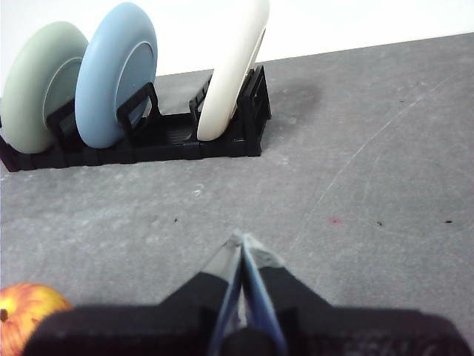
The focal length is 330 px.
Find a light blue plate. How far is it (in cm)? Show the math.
Pixel: (119, 62)
Edges: (81, 137), (146, 16)
Size in pixels = sqrt((146 - 81)**2 + (137 - 16)**2) = 137 px
Real size ~ 17.5 cm
Depth = focal length * real size / size in pixels = 330 * 17.5 / 137 = 42.2 cm
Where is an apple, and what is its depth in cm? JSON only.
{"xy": [27, 303], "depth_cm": 20.5}
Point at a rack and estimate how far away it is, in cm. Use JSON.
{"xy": [161, 137], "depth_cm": 50.6}
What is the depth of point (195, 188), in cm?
39.2
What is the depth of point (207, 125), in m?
0.394
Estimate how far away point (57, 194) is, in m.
0.438
